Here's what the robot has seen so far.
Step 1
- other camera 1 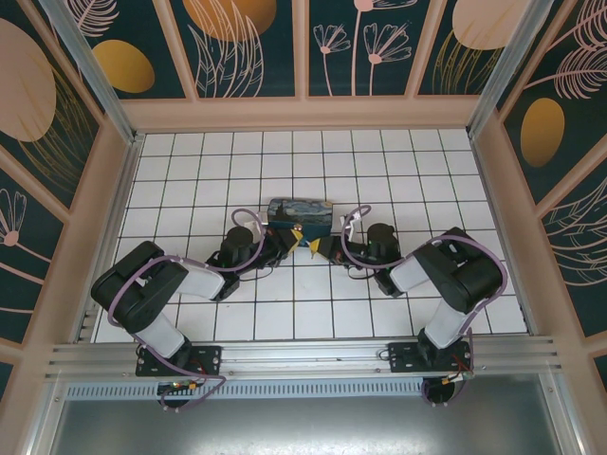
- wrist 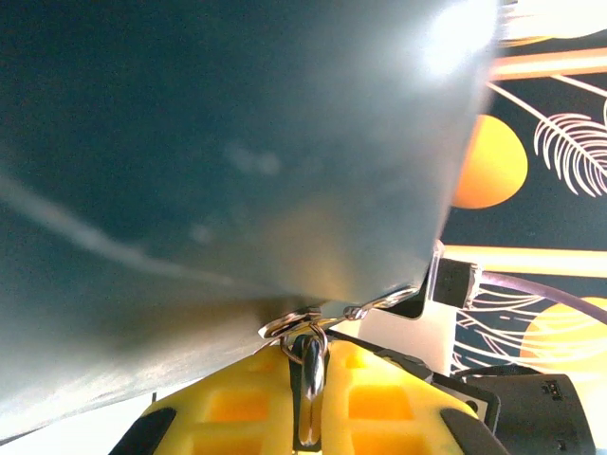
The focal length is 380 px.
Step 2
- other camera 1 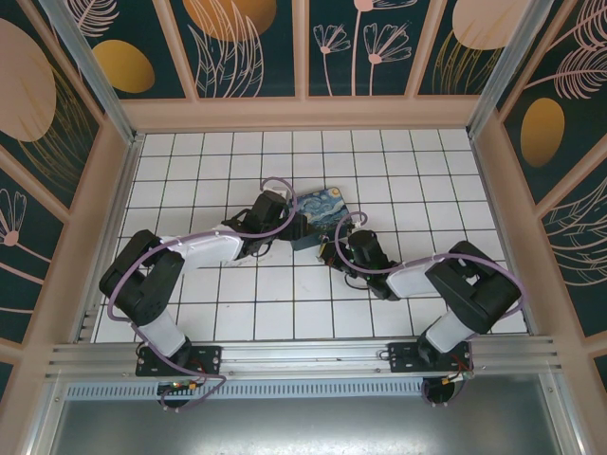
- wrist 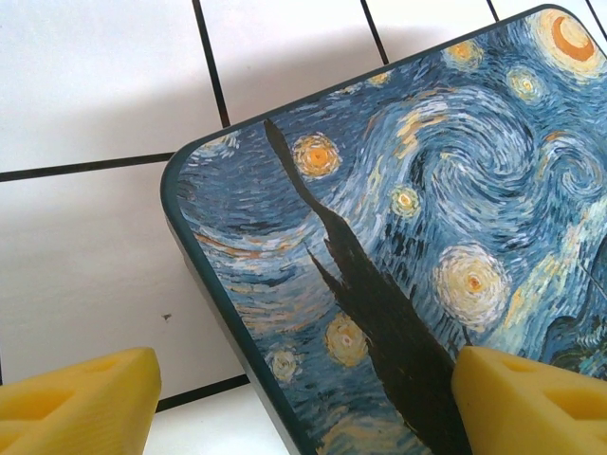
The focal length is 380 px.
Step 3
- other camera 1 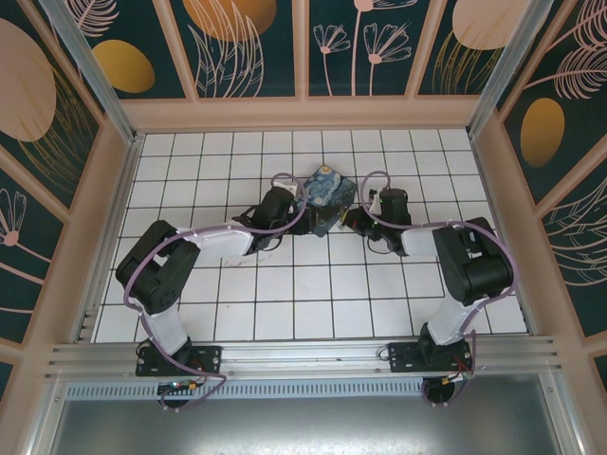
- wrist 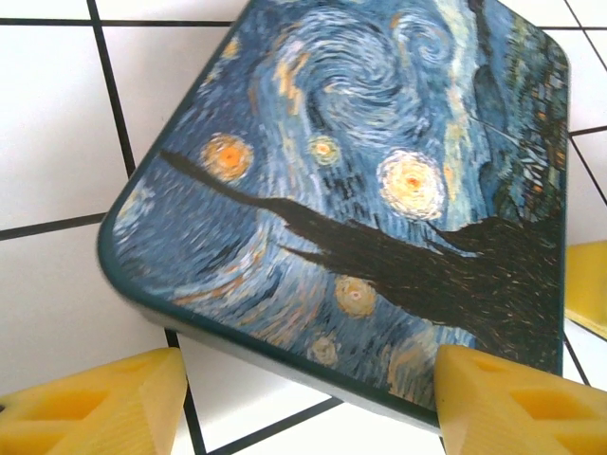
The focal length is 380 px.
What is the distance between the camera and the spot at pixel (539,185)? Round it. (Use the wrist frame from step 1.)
25 in
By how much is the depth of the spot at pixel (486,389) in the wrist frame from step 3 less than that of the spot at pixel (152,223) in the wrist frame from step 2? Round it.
3 in
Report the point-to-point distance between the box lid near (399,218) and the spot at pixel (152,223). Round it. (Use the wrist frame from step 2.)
4 in
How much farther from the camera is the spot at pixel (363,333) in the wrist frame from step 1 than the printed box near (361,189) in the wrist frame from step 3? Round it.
4 in
